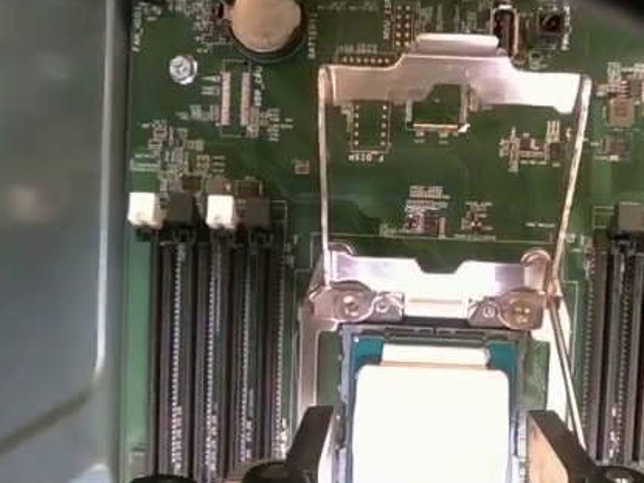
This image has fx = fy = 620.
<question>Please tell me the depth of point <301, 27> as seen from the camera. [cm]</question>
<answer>about 16.9 cm</answer>
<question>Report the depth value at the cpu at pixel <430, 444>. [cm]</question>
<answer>about 16.6 cm</answer>
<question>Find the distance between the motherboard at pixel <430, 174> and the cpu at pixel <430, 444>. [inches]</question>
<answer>about 2.9 in</answer>
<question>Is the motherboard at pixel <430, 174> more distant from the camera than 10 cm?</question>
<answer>yep</answer>
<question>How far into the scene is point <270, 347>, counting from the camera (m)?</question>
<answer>about 0.175 m</answer>
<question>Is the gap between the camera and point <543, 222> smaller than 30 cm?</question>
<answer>yep</answer>
